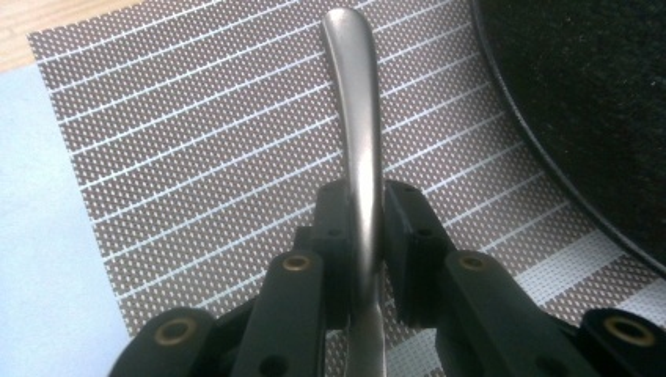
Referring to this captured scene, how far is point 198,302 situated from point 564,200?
12.5 centimetres

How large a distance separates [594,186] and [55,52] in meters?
0.180

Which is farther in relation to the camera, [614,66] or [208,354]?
[614,66]

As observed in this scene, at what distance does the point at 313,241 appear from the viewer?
7.5cm

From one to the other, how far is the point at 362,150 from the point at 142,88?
3.22 inches

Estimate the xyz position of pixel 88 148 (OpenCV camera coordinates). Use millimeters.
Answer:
(-81, -13, 112)

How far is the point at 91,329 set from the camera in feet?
0.322

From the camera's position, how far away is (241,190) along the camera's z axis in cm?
11.1

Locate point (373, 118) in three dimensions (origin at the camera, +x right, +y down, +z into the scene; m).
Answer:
(0.012, -0.021, 0.100)

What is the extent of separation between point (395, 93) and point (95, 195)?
0.348 ft

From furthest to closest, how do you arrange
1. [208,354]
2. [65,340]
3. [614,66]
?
[614,66]
[65,340]
[208,354]

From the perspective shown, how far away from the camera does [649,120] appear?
0.114 meters

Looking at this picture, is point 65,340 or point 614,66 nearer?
point 65,340

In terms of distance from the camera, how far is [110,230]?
10.6 centimetres

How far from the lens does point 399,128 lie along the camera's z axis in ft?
0.393

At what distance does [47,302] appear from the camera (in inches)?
3.91

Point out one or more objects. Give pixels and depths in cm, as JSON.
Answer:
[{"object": "silver metal utensil", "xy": [357, 101], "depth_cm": 9.9}, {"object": "brown striped placemat", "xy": [195, 157], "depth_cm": 11.3}]

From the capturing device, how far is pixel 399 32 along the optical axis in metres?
0.129
